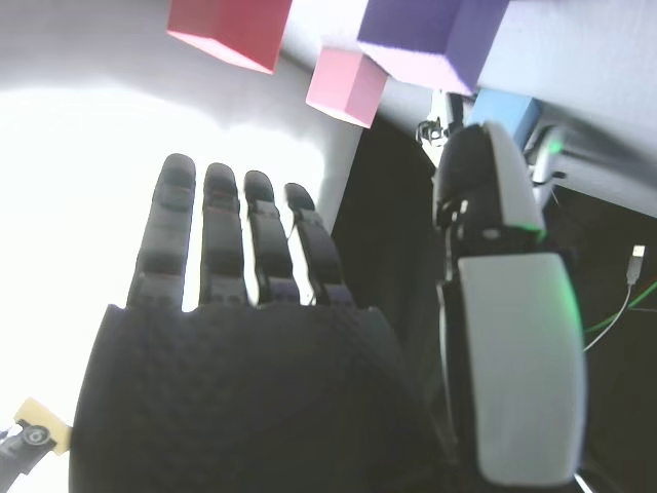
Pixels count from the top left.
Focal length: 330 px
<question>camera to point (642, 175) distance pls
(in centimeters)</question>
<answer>39.8 cm.</answer>
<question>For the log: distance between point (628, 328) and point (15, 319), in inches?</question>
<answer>44.9 in.</answer>
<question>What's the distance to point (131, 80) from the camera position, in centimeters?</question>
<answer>39.2 cm.</answer>
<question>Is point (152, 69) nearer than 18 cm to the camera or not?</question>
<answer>No.</answer>
